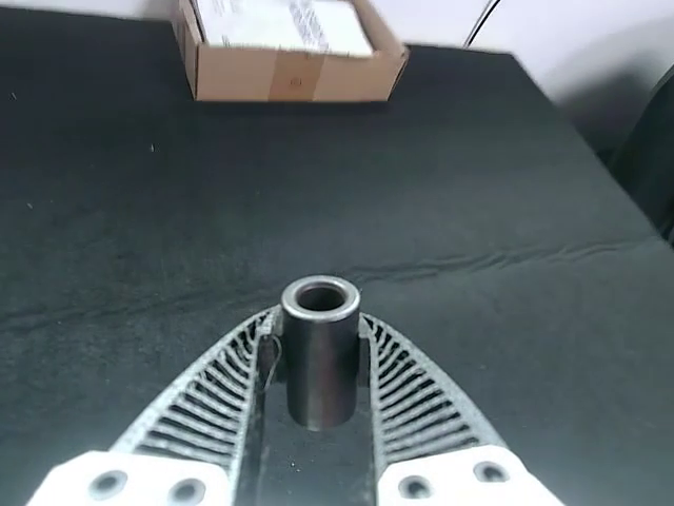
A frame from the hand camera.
* **the dark sleeve span across:** 2 cm
* **the dark sleeve maximum length:** 4 cm
